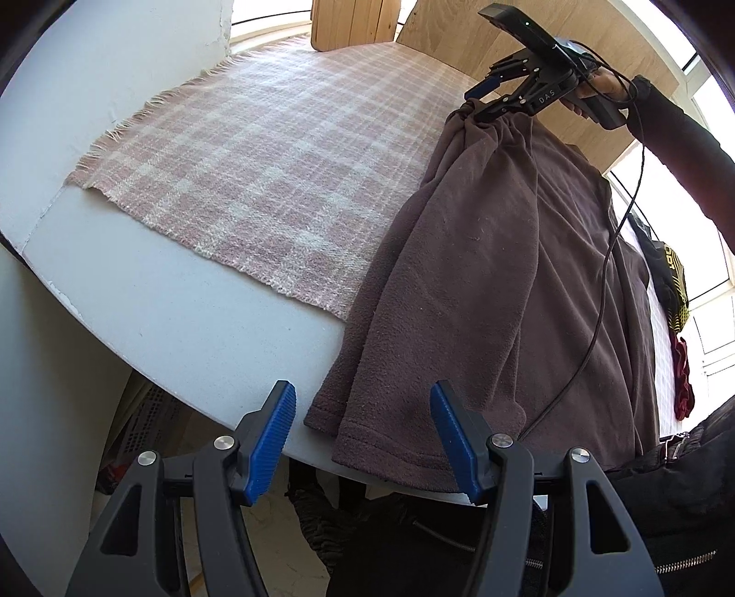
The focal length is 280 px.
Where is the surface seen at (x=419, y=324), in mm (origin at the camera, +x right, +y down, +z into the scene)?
(26, 7, 129)

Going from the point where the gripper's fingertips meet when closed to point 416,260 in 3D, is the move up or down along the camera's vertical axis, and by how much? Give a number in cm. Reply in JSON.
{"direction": "up", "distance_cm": 5.9}

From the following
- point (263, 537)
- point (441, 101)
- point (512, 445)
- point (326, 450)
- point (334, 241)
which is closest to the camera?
point (512, 445)

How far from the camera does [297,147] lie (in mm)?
163

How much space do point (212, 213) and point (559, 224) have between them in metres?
0.28

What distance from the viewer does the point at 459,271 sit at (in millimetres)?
148

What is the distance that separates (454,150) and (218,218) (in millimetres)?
184

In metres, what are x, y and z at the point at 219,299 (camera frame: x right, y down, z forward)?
(-0.066, -0.004, 0.118)

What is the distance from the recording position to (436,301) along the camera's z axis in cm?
13.6

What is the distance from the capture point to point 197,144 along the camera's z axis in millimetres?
143

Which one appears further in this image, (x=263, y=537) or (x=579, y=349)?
(x=263, y=537)

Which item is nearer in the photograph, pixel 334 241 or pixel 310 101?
pixel 334 241

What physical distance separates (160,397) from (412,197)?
598mm

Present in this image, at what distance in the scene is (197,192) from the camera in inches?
5.18

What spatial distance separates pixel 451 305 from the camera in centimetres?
13.9

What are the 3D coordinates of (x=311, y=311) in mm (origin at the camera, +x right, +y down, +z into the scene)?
(-24, 1, 129)

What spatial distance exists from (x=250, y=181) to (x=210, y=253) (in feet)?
0.17

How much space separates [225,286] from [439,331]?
0.10m

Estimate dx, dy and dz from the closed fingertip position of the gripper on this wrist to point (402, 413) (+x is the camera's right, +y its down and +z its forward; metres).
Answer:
(0.016, 0.009, -0.018)

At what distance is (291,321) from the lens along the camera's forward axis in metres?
0.12

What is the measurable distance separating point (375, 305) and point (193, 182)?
0.423 ft

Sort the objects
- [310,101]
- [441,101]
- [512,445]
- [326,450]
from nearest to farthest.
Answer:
[512,445] → [326,450] → [310,101] → [441,101]

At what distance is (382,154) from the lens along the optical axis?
18.2 cm

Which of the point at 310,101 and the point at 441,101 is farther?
the point at 441,101

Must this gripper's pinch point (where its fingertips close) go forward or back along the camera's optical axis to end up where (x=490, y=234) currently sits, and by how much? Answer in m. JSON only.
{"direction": "forward", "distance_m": 0.033}

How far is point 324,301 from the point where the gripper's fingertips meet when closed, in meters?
0.04

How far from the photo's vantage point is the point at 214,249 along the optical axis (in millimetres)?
124
